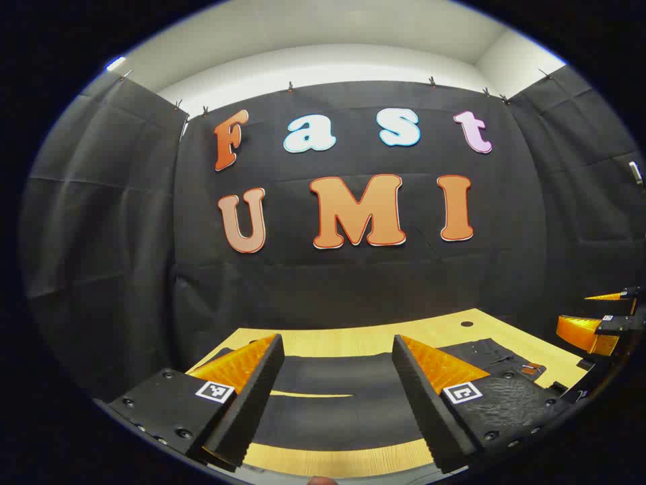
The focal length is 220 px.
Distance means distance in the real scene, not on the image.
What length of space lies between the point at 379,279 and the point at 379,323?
235 mm

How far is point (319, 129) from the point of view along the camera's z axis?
35.83 inches

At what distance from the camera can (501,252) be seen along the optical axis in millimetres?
722

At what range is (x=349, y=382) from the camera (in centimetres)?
49.3

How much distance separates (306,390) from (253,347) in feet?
1.71

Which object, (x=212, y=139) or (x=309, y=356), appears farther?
(x=212, y=139)

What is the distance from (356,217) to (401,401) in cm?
77.2

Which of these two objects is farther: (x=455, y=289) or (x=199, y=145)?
(x=199, y=145)

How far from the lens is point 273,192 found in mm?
945

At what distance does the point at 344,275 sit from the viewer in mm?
903

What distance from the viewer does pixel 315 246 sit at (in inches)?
36.08

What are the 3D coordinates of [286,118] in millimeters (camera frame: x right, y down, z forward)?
(-199, -732, 938)

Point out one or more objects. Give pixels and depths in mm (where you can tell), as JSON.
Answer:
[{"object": "dark jeans", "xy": [326, 420]}, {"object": "desk", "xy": [379, 337], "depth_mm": 765}]

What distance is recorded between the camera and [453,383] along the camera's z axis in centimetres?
7.2

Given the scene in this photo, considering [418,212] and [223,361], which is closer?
[223,361]

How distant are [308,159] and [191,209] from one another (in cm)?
71.3

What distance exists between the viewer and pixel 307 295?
0.92m

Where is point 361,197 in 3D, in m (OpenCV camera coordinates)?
(0.162, -0.216, 0.881)
